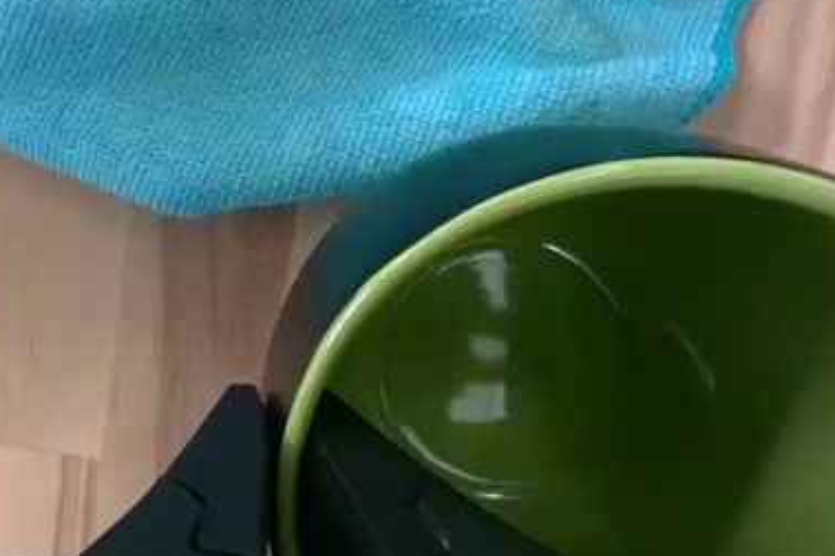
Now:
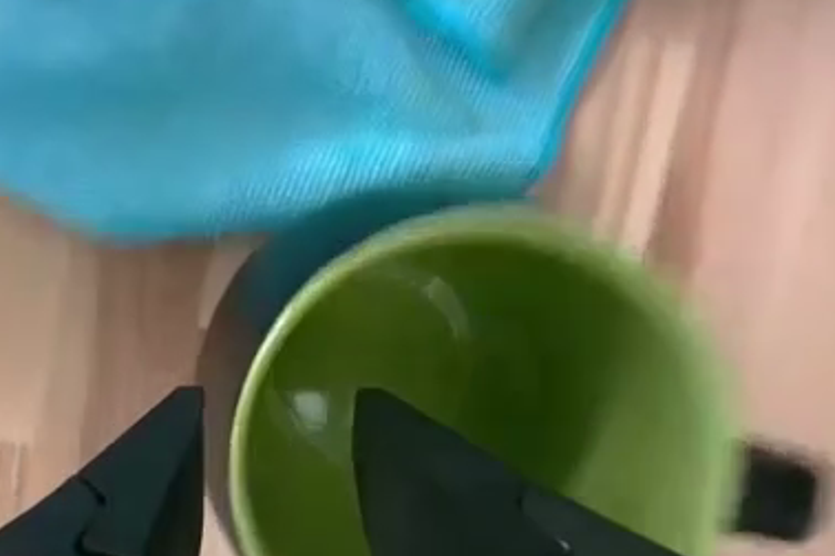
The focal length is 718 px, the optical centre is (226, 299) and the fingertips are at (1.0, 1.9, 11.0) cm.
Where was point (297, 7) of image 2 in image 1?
out of view
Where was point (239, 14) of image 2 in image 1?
out of view
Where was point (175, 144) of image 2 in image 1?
[243, 95]
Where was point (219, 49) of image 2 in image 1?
out of view
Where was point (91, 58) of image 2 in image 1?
out of view
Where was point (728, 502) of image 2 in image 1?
out of view
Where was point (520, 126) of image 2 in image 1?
[677, 39]
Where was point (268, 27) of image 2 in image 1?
out of view
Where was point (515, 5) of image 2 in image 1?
out of view
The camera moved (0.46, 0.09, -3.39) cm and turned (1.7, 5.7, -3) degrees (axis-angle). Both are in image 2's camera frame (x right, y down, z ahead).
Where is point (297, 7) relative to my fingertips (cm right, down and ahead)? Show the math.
In image 1: out of view, so can't triangulate
Depth ≈ 19.3 cm
Right of the camera = (x − centre x) × depth ÷ focal length = (297 − 226) × 19.3 ÷ 718 = 1.9 cm
Down from the camera = (y − centre y) × depth ÷ focal length = (7 − 299) × 19.3 ÷ 718 = -7.8 cm
From the fingertips = (right, down, depth) − fingertips = (1.9, -7.8, 19.3) − (1.0, 1.9, 11.0) = (0.9, -9.7, 8.3) cm
If I closed now, would that point be between the fingertips? no
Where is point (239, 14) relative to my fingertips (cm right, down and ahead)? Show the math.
In image 1: out of view, so can't triangulate
Depth ≈ 19.2 cm
Right of the camera = (x − centre x) × depth ÷ focal length = (239 − 226) × 19.2 ÷ 718 = 0.3 cm
Down from the camera = (y − centre y) × depth ÷ focal length = (14 − 299) × 19.2 ÷ 718 = -7.6 cm
From the fingertips = (right, down, depth) − fingertips = (0.3, -7.6, 19.2) − (1.0, 1.9, 11.0) = (-0.7, -9.5, 8.2) cm
If I closed now, would that point be between the fingertips? no
